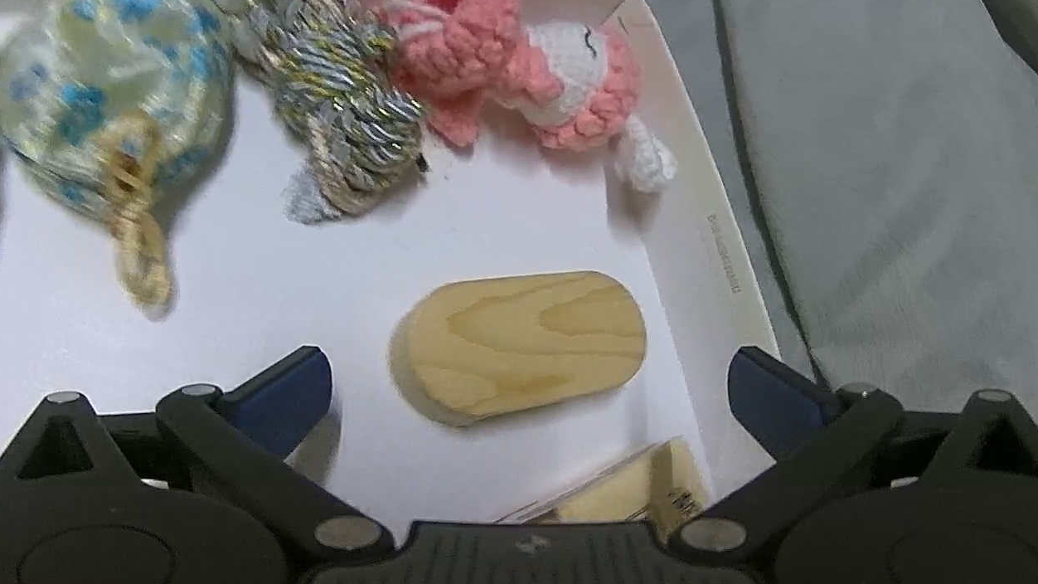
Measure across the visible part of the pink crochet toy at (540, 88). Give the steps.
True span: about 13.0 cm
Endpoints: (382, 3), (674, 161)
Apparent span = sqrt((674 - 382)^2 + (161 - 3)^2) = 332 px
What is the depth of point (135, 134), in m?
0.150
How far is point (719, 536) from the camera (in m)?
0.058
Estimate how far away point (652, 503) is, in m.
0.189
